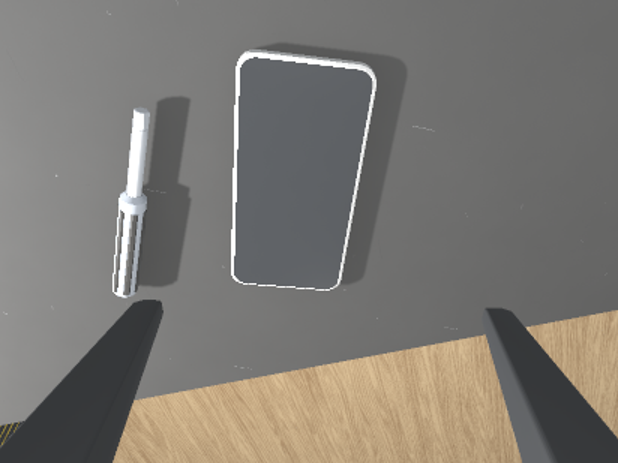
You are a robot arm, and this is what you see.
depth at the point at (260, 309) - 387 mm
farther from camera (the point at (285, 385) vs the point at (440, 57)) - The point at (285, 385)
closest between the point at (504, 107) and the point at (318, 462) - The point at (504, 107)
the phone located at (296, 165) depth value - 315 mm
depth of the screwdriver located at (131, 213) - 323 mm
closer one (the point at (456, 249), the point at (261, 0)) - The point at (261, 0)
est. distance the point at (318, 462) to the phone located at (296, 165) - 1989 mm
